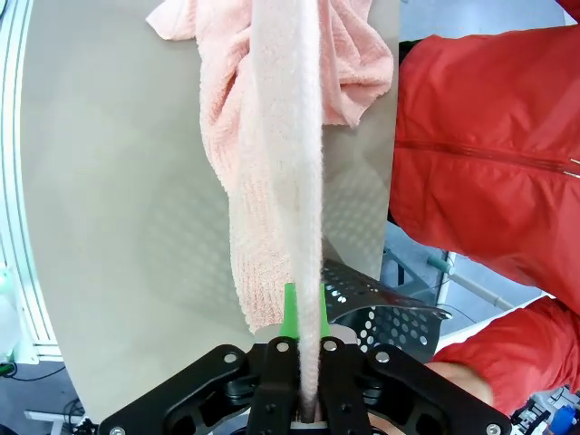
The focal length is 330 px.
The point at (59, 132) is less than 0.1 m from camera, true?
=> No
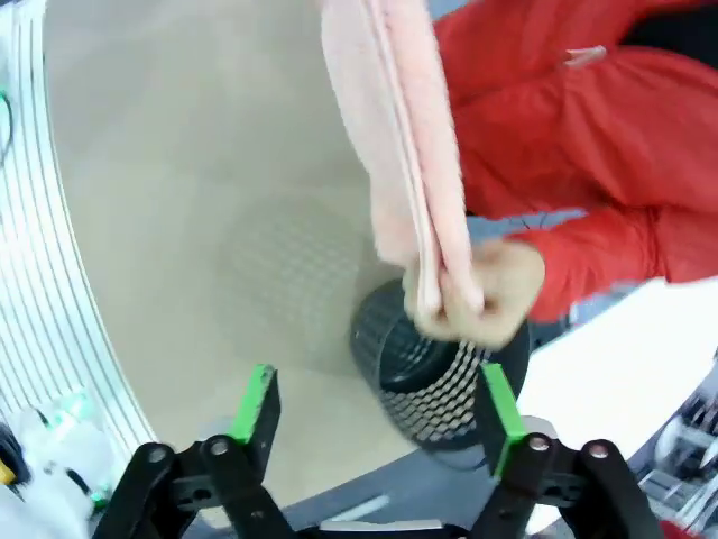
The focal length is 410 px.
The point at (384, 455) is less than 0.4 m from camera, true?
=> No
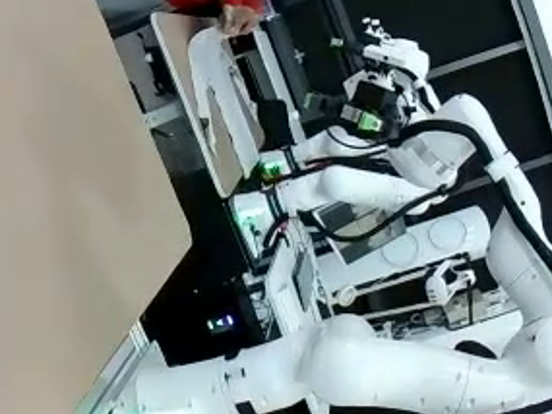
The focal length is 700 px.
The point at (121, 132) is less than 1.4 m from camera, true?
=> Yes
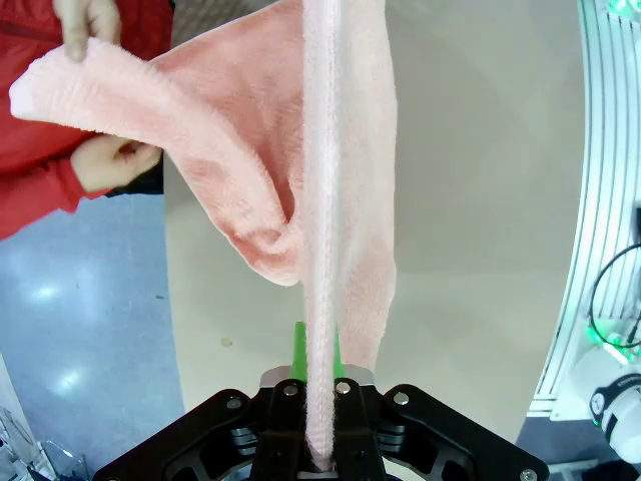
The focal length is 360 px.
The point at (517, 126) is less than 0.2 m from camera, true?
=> No
